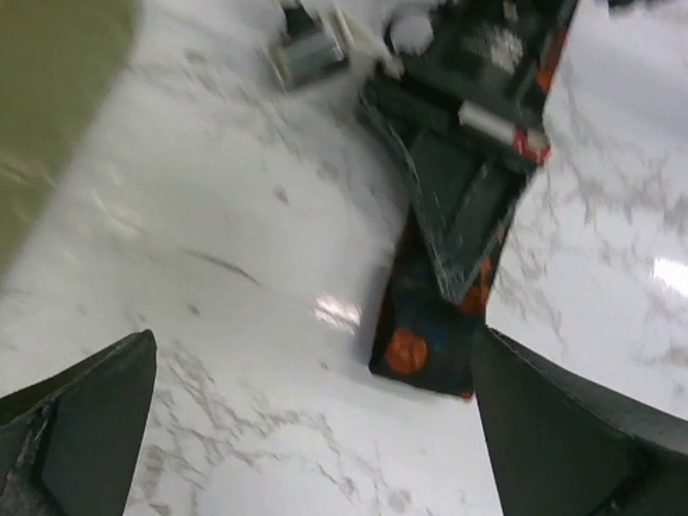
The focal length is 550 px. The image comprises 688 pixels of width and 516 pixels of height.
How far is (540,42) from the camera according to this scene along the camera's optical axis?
288 millimetres

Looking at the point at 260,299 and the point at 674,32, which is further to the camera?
the point at 674,32

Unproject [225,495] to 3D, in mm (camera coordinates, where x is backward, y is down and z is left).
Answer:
(-281, 125, 62)

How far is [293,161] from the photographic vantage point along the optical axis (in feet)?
1.088

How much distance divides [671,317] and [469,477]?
177 millimetres

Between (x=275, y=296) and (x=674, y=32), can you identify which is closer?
(x=275, y=296)

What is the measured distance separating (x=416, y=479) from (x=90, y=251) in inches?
8.69

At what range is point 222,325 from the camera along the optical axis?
0.300 meters

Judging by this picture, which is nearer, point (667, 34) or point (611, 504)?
point (611, 504)

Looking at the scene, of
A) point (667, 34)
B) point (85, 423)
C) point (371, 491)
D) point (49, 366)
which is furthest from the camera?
point (667, 34)

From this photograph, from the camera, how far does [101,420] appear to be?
111 mm

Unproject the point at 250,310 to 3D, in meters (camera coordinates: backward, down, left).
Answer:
(-0.306, 0.029, 0.053)

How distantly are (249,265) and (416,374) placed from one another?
4.35 inches

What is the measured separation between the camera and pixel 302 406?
0.300 m

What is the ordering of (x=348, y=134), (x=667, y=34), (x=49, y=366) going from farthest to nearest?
1. (x=667, y=34)
2. (x=348, y=134)
3. (x=49, y=366)

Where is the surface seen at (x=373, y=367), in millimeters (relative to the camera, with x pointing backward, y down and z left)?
(-294, 59, -15)

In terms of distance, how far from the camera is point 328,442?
0.299 meters

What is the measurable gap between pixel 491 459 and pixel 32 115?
0.232 metres

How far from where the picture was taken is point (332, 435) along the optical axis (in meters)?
0.301

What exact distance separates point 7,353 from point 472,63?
0.280 metres

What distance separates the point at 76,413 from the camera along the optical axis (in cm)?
9.9

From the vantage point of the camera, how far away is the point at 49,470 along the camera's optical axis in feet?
0.291
